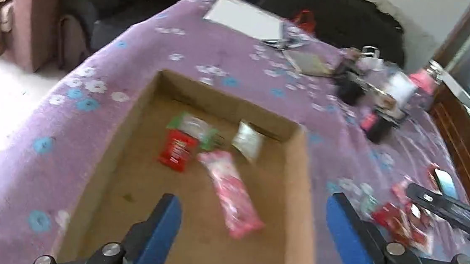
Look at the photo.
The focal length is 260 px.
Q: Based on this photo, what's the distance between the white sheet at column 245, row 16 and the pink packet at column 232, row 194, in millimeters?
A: 519
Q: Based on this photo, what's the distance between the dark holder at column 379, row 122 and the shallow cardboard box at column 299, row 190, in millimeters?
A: 270
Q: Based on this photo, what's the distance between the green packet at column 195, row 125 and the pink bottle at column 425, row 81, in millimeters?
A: 663
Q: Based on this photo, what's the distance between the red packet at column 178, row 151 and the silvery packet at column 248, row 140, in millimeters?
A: 93
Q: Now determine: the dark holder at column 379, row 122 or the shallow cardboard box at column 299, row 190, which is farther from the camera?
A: dark holder
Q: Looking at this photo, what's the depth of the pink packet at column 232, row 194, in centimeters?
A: 24.9
